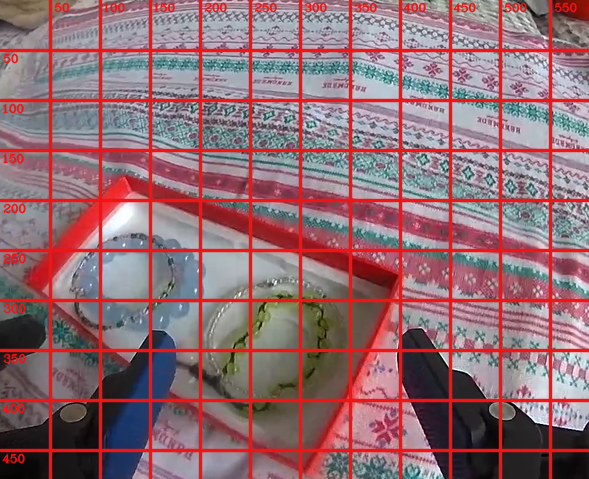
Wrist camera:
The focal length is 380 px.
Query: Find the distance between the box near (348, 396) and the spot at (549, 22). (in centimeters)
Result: 73.5 centimeters.
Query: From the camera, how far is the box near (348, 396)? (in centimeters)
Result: 13.0 centimeters.
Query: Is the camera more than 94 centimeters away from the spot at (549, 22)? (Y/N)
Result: N.
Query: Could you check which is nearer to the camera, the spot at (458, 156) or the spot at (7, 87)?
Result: The spot at (458, 156).
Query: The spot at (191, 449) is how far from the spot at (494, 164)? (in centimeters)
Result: 28.8 centimeters.
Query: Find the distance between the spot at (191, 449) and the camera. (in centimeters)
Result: 16.9 centimeters.
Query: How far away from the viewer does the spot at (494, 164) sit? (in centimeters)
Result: 27.0 centimeters.
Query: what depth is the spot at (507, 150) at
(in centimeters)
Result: 27.7 centimeters.
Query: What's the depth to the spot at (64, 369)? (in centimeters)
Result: 20.0 centimeters.
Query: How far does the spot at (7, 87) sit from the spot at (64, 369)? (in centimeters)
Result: 66.0 centimeters.
